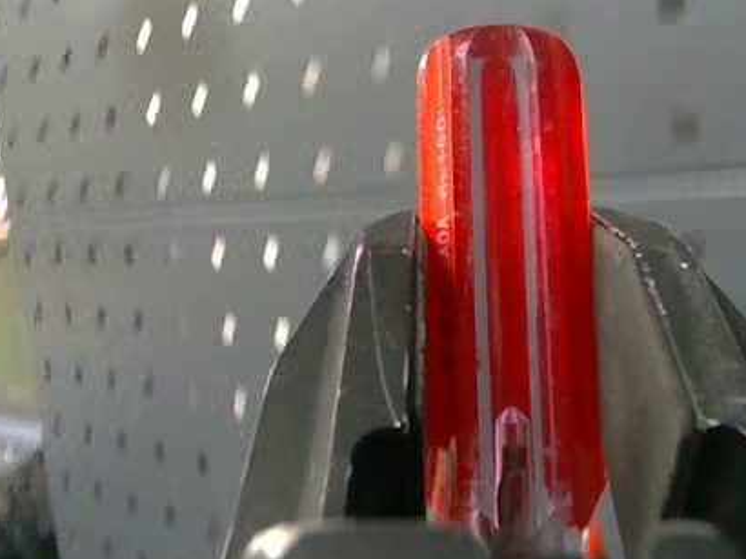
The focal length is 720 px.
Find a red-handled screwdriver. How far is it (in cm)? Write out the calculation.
Location: (501, 192)
Opposite edges: (492, 25), (515, 496)
Apparent size = √((515 - 492)² + (496 - 25)²) = 472 px
True size ≈ 6.0 cm
Depth = focal length · true size / apparent size = 720 · 6.0 / 472 = 9.2 cm
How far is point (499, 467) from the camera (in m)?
0.09
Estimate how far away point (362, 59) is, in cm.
18.1
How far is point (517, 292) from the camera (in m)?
0.09
